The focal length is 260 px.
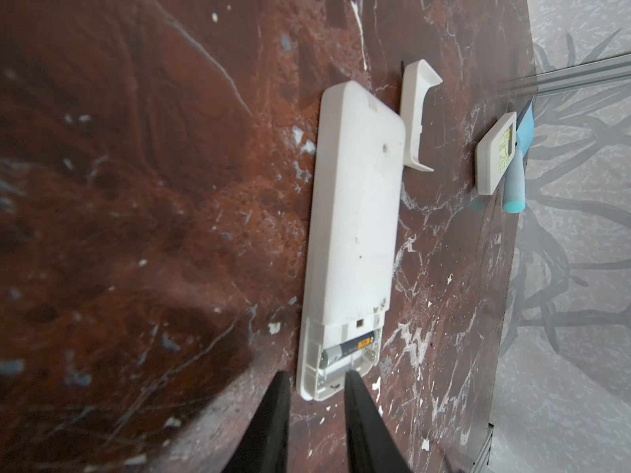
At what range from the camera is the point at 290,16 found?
98mm

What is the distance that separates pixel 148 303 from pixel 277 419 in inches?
1.83

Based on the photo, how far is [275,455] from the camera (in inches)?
2.67

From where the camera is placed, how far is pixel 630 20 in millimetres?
440

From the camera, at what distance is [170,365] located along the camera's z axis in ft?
0.265

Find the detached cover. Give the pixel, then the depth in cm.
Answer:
(418, 119), 16.6 cm

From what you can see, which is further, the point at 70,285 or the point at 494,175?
the point at 494,175

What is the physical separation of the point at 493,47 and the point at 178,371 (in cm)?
39.4

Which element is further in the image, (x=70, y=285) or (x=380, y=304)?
(x=380, y=304)

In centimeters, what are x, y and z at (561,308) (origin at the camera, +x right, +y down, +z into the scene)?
(50.6, 13.9, 54.0)

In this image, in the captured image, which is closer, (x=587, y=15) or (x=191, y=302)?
(x=191, y=302)

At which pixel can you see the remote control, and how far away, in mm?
(353, 229), 110 mm

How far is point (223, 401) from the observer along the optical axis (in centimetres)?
9.5

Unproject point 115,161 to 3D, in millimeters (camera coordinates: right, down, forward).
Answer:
(-50, -17, 66)

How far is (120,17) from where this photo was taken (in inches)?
2.51

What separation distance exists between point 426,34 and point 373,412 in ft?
0.683

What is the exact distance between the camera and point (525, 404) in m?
0.561

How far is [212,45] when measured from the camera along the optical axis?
3.14 inches

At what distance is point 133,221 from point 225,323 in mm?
42
